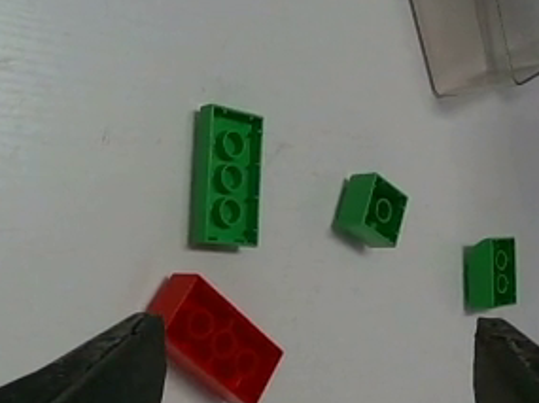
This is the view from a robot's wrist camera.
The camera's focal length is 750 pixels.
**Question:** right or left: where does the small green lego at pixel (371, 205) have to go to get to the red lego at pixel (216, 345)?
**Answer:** Left.

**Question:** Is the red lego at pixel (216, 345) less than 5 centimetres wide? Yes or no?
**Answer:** Yes.

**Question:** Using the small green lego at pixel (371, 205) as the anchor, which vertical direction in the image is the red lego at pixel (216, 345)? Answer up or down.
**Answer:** Down.

